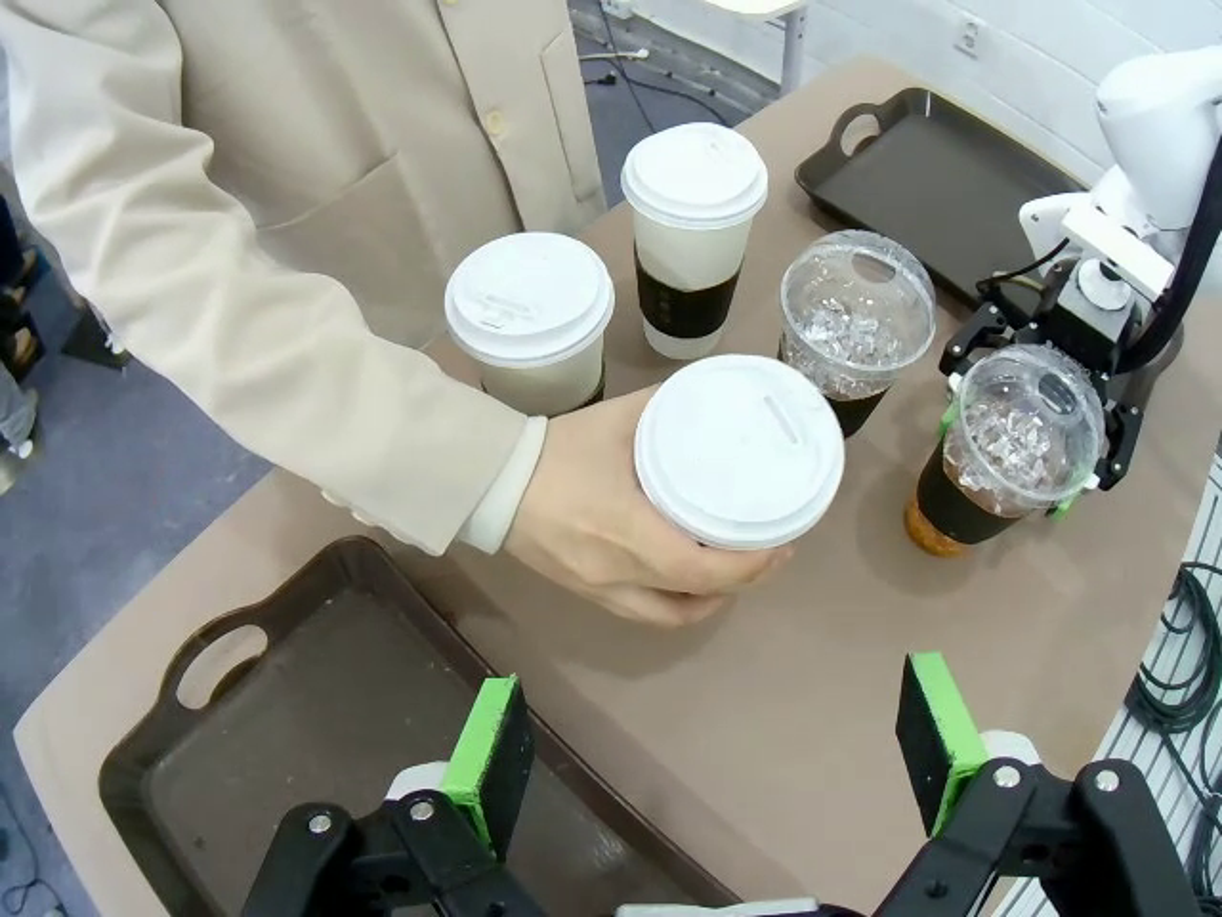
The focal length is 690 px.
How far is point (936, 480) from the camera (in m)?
0.386
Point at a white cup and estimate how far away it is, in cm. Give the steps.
Pixel: (739, 440)
Opposite edges: (634, 452), (842, 452)
Size in pixels = 842 - 634 = 208 px
True size: about 9.6 cm
Distance from the camera = focal length * true size / size in pixels = 690 * 9.6 / 208 = 31.8 cm
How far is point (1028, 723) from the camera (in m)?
0.392
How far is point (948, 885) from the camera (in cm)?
6.9
